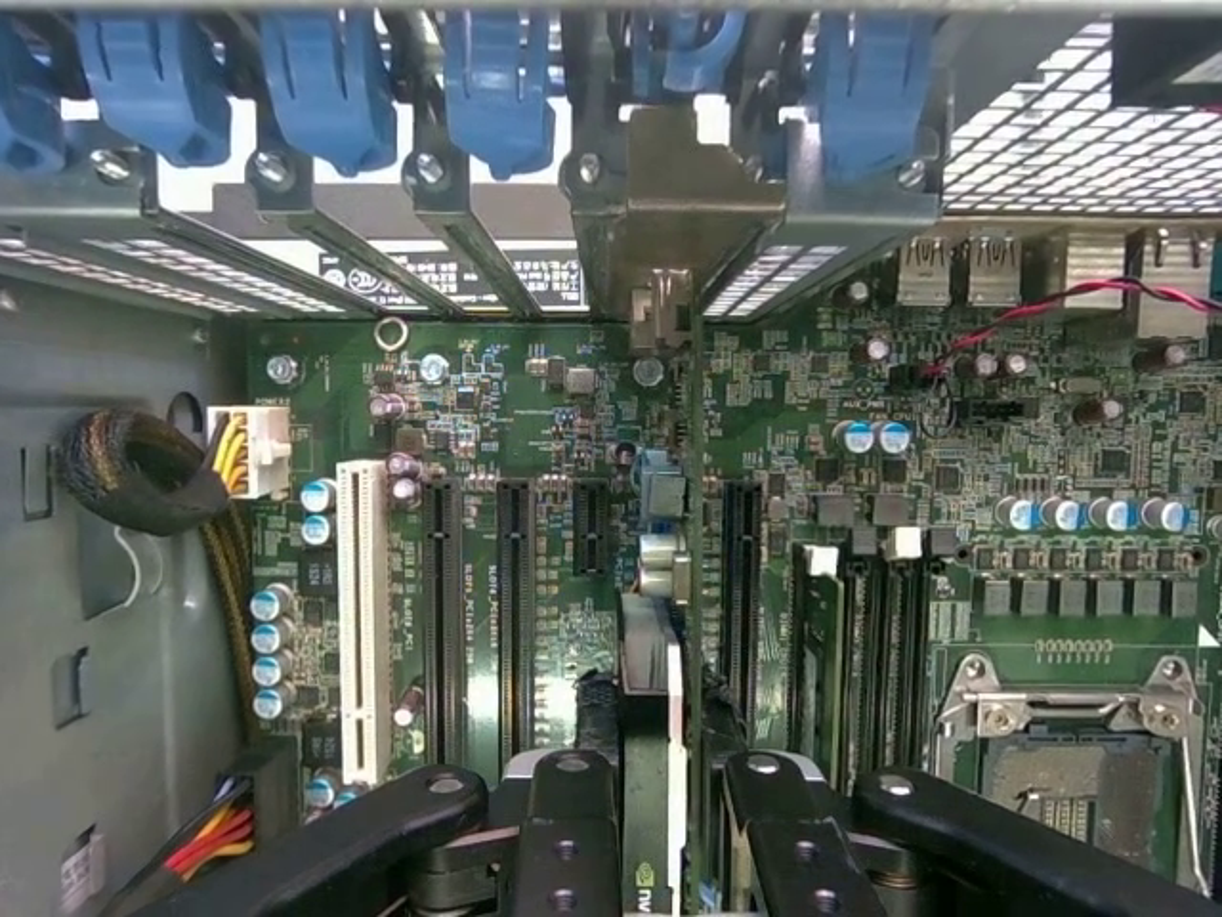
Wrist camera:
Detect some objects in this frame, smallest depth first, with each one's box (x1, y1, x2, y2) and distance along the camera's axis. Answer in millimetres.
blue plastic clip: [260, 10, 397, 176]; 81 mm
blue plastic clip: [76, 13, 231, 168]; 81 mm
blue plastic clip: [806, 11, 934, 183]; 83 mm
blue plastic clip: [443, 11, 556, 180]; 84 mm
blue plastic clip: [663, 11, 747, 94]; 87 mm
black cable bundle: [59, 409, 258, 736]; 147 mm
red and black wire: [924, 277, 1222, 376]; 173 mm
green motherboard: [250, 298, 1222, 886]; 205 mm

